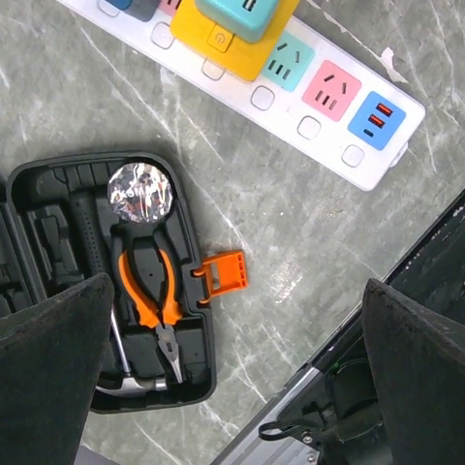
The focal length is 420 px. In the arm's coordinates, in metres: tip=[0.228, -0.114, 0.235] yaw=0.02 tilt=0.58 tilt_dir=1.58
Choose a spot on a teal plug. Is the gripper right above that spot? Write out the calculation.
Teal plug: at (251, 23)
Spot straight below the gripper: (247, 175)
Gap right in the image ≈ 0.004 m
Gap up in the image ≈ 0.098 m
Image right, in the arm's axes = (cos(yaw), sin(yaw)) = (cos(0.02), sin(0.02)) = (1.000, 0.020)
Image up, in the arm's axes = (-sin(yaw), cos(yaw)) = (-0.020, 1.000)
Move = gap right × image right + gap up × image up = 0.004 × (1.000, 0.020) + 0.098 × (-0.020, 1.000) = (0.002, 0.098) m
New position = tip + move = (0.228, -0.114) + (0.002, 0.098) = (0.230, -0.016) m
Length of the move = √(0.002² + 0.098²) = 0.098 m
Lined up (within 0.02 m)? 0.098 ≥ 0.02, so no
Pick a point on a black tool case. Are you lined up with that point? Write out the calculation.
Black tool case: at (25, 223)
Spot straight below the gripper: (247, 175)
Gap right in the image ≈ -0.184 m
Gap up in the image ≈ -0.036 m
Image right, in the arm's axes = (cos(yaw), sin(yaw)) = (cos(0.02), sin(0.02)) = (1.000, 0.020)
Image up, in the arm's axes = (-sin(yaw), cos(yaw)) = (-0.020, 1.000)
Move = gap right × image right + gap up × image up = -0.184 × (1.000, 0.020) + (-0.036) × (-0.020, 1.000) = (-0.183, -0.040) m
New position = tip + move = (0.228, -0.114) + (-0.183, -0.040) = (0.045, -0.154) m
Length of the move = √((-0.183)² + (-0.040)²) = 0.187 m
Lined up (within 0.02 m)? 0.187 ≥ 0.02, so no
